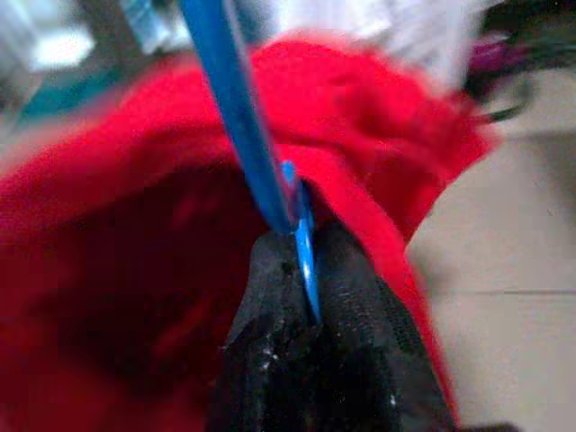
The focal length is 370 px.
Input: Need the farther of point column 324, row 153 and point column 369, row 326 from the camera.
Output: Point column 324, row 153.
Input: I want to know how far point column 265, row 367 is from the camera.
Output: 5.7 cm.
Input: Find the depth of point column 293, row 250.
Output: 7.2 cm.
